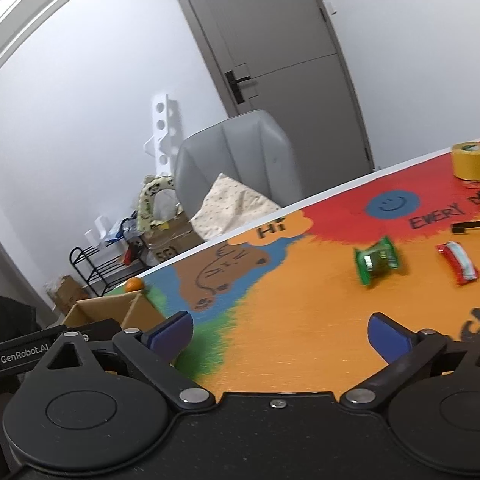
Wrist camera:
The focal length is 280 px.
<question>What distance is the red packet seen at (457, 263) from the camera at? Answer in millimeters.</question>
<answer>276 mm.</answer>
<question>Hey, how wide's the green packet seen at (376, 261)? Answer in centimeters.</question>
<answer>5.3 cm.</answer>
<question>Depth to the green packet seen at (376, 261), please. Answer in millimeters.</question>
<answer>318 mm.</answer>
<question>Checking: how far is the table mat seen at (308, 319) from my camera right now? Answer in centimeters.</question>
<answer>32.1 cm.</answer>
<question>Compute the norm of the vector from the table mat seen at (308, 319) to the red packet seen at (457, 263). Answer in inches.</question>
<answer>7.4 in.</answer>
